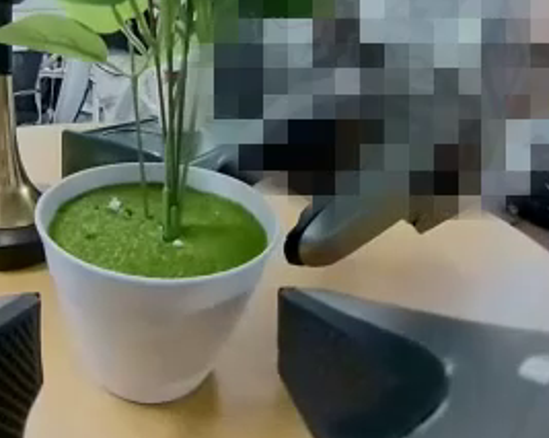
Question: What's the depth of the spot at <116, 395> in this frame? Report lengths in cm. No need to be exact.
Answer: 14 cm.

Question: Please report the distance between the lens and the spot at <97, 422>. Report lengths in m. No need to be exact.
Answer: 0.13 m.

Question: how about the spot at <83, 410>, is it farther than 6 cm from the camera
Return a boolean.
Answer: True

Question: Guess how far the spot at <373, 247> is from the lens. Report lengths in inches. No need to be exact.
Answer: 14 in.

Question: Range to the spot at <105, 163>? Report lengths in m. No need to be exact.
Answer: 0.26 m.

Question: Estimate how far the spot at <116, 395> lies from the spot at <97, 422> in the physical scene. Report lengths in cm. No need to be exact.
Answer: 2 cm.

